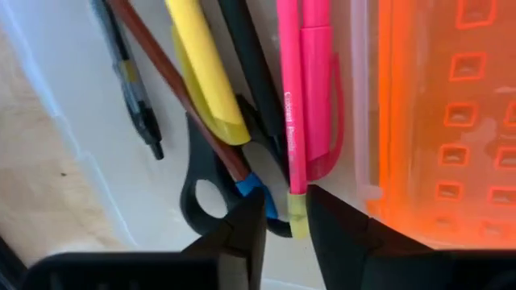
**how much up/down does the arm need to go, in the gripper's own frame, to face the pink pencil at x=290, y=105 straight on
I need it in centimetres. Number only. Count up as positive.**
+3.9

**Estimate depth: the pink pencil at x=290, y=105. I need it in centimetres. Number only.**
8.4

